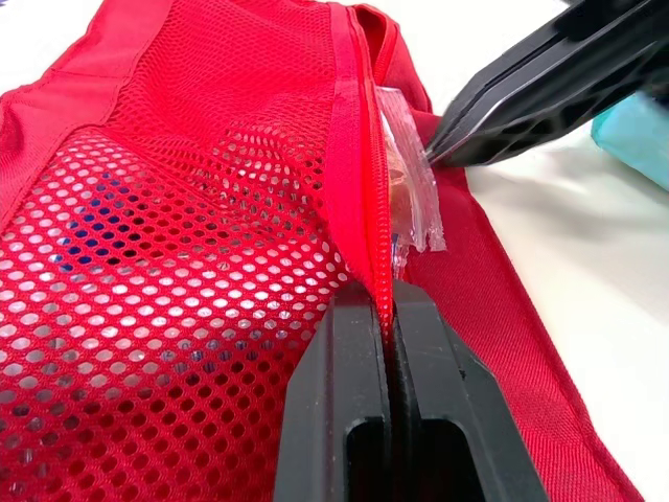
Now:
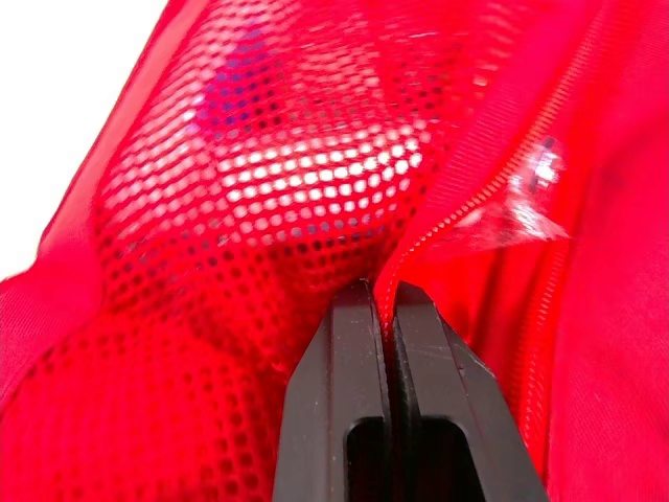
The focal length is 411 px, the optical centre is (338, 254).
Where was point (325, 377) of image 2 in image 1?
on the gripper
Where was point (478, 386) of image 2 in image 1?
on the gripper
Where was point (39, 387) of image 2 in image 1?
out of view
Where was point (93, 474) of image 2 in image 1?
out of view
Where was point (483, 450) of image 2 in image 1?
on the gripper
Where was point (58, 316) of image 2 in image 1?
out of view
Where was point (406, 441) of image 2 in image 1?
on the gripper
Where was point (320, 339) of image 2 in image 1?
on the gripper
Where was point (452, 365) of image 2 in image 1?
on the gripper
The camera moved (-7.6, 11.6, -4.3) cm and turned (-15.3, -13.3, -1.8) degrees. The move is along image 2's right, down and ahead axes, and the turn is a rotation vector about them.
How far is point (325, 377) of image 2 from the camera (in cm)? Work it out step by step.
Match in image 1: it moves with the camera, so can't triangulate
Depth ≈ 6.3 cm
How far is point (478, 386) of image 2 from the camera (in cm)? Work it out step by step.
Match in image 1: it moves with the camera, so can't triangulate
Depth ≈ 6.2 cm
